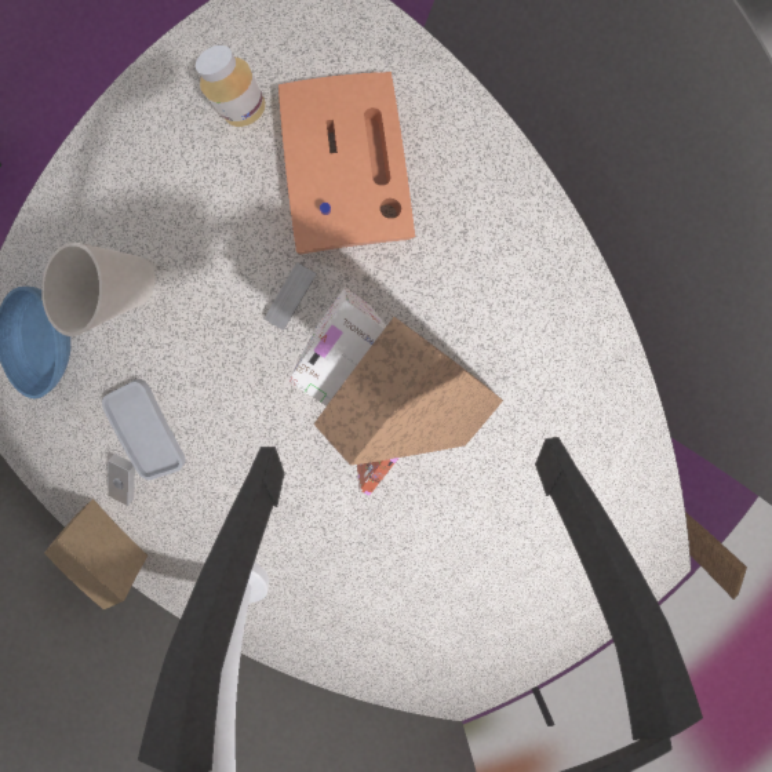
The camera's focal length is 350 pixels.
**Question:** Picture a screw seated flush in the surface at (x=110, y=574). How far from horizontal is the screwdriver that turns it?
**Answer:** approximately 0 degrees

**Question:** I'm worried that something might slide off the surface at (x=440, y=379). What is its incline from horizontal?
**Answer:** approximately 49 degrees

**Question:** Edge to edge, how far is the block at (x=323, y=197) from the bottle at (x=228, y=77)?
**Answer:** approximately 1.8 cm

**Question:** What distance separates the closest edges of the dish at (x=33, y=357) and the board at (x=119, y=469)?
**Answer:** approximately 11.3 cm

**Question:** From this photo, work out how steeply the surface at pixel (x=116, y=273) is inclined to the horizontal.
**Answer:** approximately 84 degrees

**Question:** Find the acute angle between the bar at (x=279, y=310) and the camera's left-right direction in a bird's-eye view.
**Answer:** approximately 57 degrees

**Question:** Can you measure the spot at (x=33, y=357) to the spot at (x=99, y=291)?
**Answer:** approximately 25.7 cm

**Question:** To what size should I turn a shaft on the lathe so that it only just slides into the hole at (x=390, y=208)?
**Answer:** approximately 1.9 cm

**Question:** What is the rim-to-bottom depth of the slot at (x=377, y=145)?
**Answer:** approximately 2.5 cm

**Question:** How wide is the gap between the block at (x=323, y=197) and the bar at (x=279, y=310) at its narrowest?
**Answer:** approximately 0.8 cm

